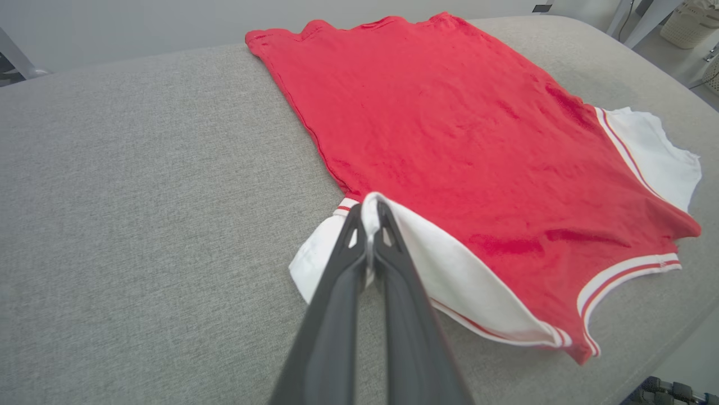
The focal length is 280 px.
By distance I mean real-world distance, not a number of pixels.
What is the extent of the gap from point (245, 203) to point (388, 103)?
0.575ft

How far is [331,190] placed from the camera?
222 millimetres

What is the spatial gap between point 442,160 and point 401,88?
0.107m

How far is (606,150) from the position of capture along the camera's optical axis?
285 mm

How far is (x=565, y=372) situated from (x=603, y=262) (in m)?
0.095

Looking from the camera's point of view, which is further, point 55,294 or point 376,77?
point 376,77

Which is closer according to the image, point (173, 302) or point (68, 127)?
point (173, 302)

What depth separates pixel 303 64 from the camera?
318 mm

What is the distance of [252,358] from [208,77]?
0.275 meters

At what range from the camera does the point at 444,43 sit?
38.5 centimetres

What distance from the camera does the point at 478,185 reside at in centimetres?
23.8

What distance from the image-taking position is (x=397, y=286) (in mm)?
70

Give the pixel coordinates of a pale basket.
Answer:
[688,22]

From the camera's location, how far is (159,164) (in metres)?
0.219

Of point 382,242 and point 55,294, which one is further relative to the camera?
point 55,294

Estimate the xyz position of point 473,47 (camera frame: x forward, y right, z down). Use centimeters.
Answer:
(38.2, 16.0, -20.6)

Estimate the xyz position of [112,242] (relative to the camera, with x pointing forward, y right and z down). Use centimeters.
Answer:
(18.2, -17.0, 3.4)

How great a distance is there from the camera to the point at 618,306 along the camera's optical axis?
21.0cm
